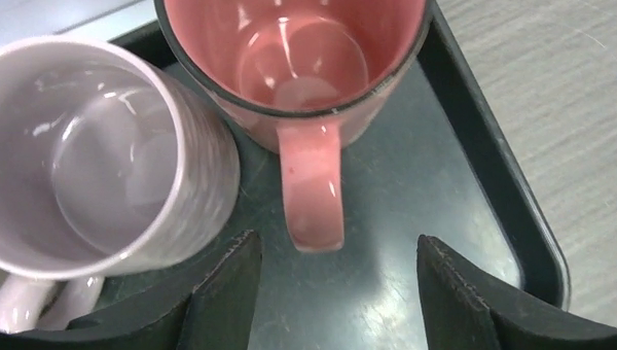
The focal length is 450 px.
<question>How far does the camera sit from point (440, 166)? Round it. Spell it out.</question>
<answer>twenty-five centimetres</answer>
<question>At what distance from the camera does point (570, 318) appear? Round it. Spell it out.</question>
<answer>seven centimetres</answer>
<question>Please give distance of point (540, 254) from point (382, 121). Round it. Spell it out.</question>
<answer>eleven centimetres</answer>
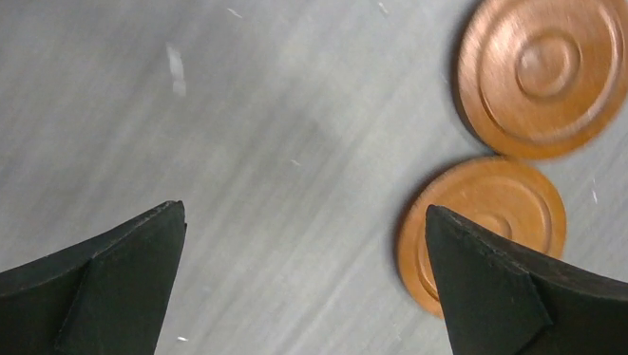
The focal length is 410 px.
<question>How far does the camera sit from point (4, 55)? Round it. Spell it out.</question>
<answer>twenty centimetres</answer>
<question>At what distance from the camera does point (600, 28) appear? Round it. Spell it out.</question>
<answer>twenty-three centimetres</answer>
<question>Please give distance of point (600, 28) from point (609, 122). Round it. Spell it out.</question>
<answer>six centimetres</answer>
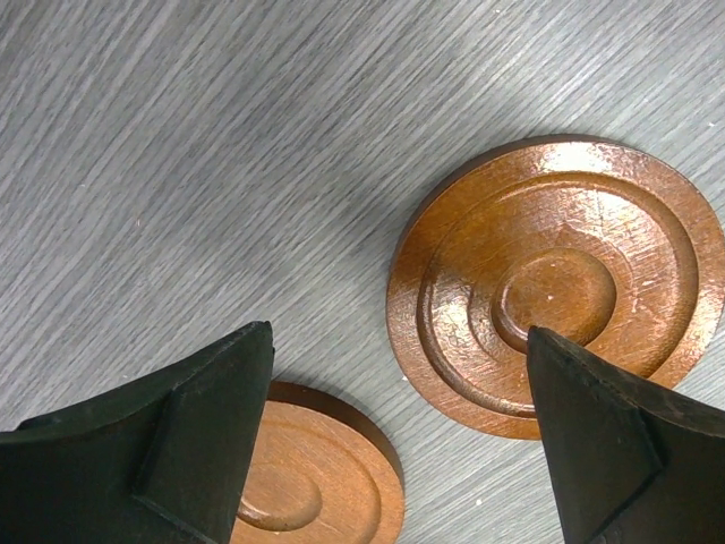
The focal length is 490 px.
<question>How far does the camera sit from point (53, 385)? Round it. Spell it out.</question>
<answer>twenty centimetres</answer>
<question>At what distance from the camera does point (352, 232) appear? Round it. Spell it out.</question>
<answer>sixteen centimetres</answer>
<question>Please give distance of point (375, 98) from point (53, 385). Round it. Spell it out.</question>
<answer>seventeen centimetres</answer>
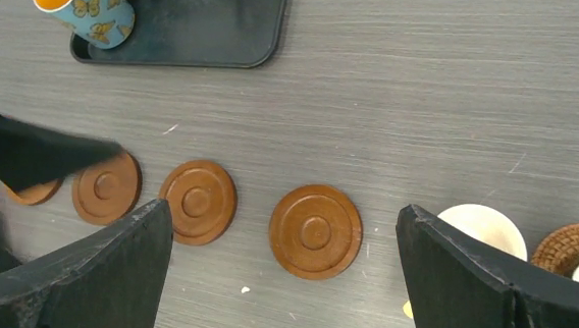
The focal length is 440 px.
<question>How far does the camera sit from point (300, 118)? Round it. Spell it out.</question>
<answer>fifty-six centimetres</answer>
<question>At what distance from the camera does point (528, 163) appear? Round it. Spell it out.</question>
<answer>forty-seven centimetres</answer>
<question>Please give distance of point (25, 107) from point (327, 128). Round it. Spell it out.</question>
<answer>fifty centimetres</answer>
